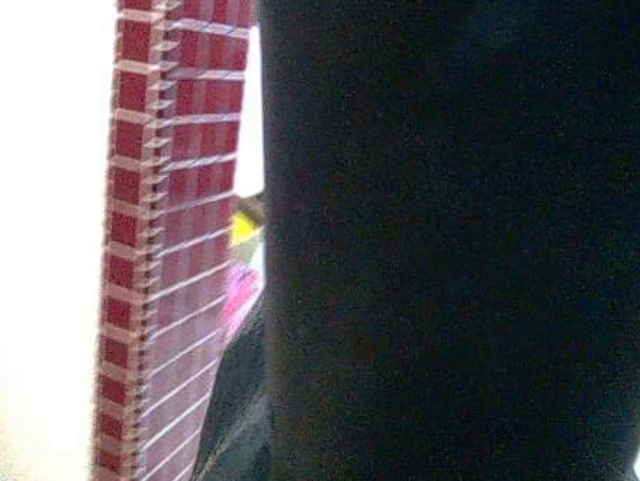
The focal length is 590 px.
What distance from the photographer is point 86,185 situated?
2.204ft

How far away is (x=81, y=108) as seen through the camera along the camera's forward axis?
64.6 cm

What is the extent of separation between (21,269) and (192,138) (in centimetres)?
30.2

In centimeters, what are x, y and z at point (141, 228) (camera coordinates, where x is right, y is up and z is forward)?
(-19.0, 1.3, 62.8)

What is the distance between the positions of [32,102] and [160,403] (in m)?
0.385

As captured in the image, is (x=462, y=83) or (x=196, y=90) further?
(x=196, y=90)

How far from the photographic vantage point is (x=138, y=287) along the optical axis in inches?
25.48

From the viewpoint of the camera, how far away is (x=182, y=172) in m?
0.640

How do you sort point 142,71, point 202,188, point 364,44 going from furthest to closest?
point 202,188 > point 142,71 > point 364,44

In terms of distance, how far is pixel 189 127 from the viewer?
24.76 inches

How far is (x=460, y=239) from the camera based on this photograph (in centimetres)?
5.9

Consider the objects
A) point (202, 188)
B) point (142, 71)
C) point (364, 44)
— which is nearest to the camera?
point (364, 44)

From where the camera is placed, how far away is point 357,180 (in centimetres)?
5.8

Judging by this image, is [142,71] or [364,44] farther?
[142,71]

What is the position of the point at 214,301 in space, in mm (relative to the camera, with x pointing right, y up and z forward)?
(-139, -79, 779)

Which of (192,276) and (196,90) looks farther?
(192,276)

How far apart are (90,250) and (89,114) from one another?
0.158 meters

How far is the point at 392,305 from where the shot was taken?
0.202ft

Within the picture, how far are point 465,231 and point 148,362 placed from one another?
670 millimetres

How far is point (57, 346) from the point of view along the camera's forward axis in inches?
29.47

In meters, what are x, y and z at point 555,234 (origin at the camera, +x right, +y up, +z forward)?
(0.023, 0.001, 0.058)

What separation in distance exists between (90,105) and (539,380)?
657 mm

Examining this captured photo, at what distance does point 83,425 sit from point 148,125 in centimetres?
39.8
